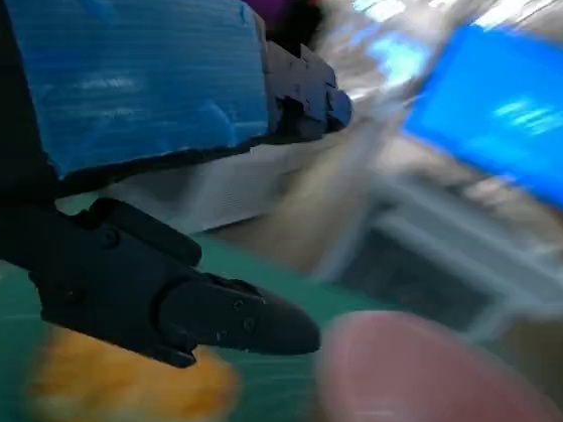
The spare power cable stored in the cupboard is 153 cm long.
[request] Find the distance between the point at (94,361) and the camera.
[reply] 9.8 in
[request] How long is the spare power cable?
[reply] 153 cm
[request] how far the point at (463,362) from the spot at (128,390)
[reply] 10.4 in
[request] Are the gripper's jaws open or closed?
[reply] The jaws are open, with a gap between the two fingers.
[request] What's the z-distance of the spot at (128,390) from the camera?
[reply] 9.6 in
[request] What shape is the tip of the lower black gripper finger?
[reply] It tapers to a rounded point.
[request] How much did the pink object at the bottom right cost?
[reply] The photo can't tell us what the pink object cost.
